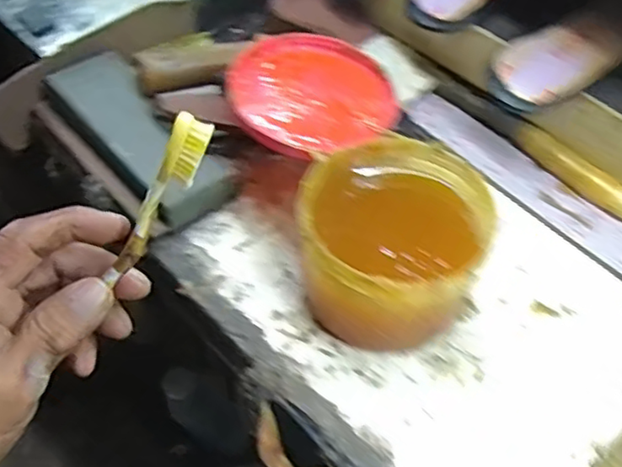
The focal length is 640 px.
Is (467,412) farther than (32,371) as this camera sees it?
Yes

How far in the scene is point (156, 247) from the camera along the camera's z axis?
1.517 ft

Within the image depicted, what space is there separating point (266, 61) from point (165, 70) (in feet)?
0.289

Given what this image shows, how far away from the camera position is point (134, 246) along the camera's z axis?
312mm

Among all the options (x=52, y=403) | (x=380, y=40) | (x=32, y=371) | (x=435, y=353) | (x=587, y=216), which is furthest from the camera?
(x=52, y=403)

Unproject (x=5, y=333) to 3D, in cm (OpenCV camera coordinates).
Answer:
(-14.6, 4.8, 30.5)

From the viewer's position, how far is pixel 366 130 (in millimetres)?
449

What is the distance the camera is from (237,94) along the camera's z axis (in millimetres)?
450

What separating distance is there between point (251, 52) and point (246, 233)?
135 millimetres

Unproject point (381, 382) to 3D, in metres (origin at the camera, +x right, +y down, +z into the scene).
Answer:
(0.045, 0.096, 0.411)

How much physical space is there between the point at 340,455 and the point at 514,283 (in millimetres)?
182

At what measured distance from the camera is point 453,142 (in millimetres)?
537

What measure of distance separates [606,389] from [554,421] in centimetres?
4.6

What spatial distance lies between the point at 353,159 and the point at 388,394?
0.502 feet

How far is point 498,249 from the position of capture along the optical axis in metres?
0.482

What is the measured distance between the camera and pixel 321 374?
1.362ft

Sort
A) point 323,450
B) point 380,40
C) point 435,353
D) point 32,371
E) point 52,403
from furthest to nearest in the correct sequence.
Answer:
point 52,403
point 380,40
point 435,353
point 323,450
point 32,371

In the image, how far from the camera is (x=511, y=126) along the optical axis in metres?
0.546

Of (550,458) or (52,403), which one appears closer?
(550,458)

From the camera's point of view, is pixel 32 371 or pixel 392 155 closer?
pixel 32 371

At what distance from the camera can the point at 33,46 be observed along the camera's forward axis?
26.72 inches

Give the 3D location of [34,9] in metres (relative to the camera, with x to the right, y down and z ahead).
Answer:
(-0.307, -0.248, 0.709)

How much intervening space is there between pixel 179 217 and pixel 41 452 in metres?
0.773
